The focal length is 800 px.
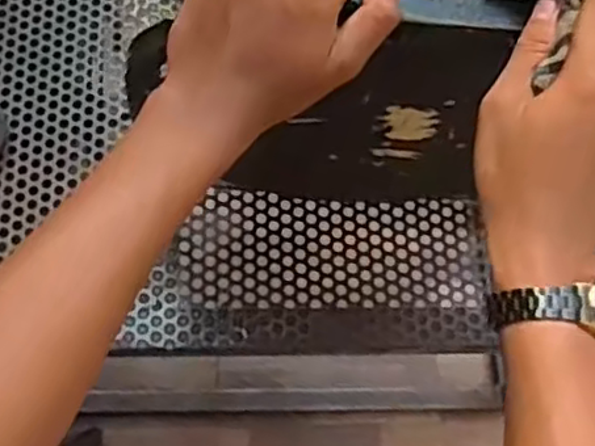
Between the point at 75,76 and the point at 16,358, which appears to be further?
the point at 75,76

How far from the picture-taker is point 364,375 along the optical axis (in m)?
1.506

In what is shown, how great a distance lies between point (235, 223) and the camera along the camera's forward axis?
765 mm

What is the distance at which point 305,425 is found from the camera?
1425 millimetres

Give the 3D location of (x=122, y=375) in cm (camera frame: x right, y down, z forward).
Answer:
(-31.0, 26.6, 141.4)

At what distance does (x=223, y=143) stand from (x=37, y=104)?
46.2cm

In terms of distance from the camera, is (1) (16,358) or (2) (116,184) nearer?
(1) (16,358)

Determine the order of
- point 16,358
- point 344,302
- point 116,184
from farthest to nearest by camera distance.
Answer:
1. point 344,302
2. point 116,184
3. point 16,358

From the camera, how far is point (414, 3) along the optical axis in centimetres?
40.1

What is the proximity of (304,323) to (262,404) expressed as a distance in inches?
28.55

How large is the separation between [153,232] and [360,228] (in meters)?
0.432

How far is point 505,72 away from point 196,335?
421 mm

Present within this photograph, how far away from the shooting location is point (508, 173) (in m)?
0.386

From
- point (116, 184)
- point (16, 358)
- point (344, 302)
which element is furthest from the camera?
point (344, 302)

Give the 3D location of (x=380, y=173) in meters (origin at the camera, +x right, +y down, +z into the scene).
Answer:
(0.080, -0.050, 0.792)

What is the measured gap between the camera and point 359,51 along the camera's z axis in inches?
15.53

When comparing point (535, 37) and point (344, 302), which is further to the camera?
point (344, 302)

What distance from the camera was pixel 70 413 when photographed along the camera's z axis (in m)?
0.338

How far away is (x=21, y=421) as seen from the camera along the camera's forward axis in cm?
31.6

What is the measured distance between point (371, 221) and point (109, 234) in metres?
0.455

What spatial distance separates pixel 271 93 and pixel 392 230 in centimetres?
41.3

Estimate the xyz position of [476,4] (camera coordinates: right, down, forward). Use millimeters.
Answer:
(90, -112, 407)

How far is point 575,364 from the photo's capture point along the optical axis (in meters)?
0.367
